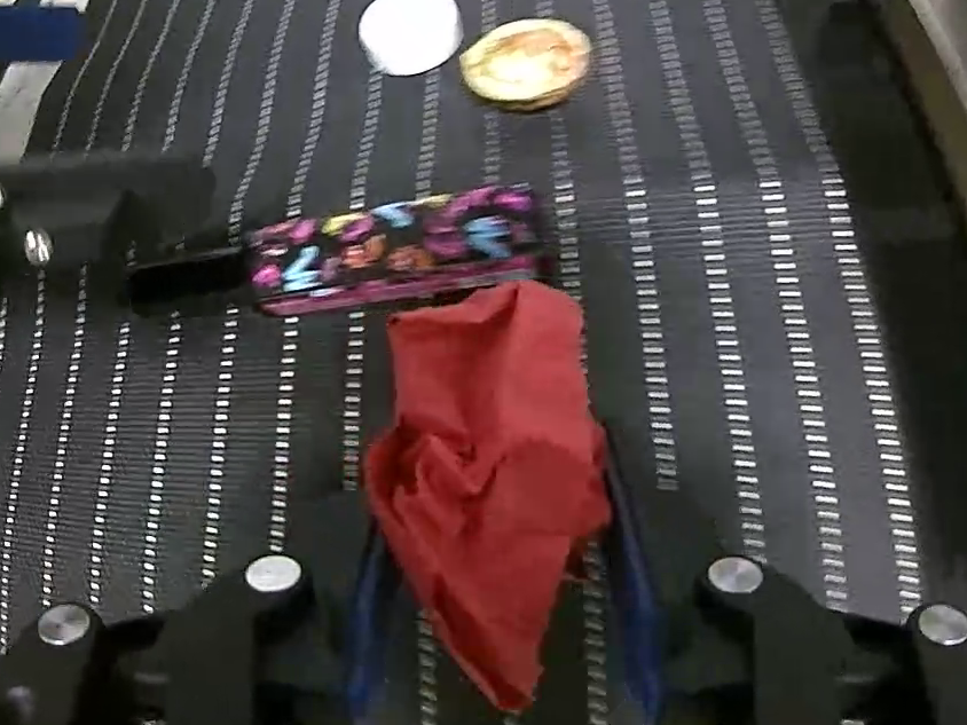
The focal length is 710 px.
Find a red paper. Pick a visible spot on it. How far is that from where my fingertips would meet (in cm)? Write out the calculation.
Where the fingertips would meet: pixel (504, 463), depth ~ 12.9 cm
Red paper: pixel (486, 477), depth ~ 8.7 cm
Forward = object depth - fingertip depth = 8.7 - 12.9 = -4.2 cm
Right of the fingertips ~ -0.3 cm
Down from the fingertips ~ -1.0 cm
Total distance = sqrt(forward**2 + right**2 + down**2) = sqrt((-4.2)**2 + (-0.3)**2 + (-1.0)**2) = 4.3 cm
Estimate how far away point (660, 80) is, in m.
0.220
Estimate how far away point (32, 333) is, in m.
0.209
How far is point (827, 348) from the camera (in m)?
0.173
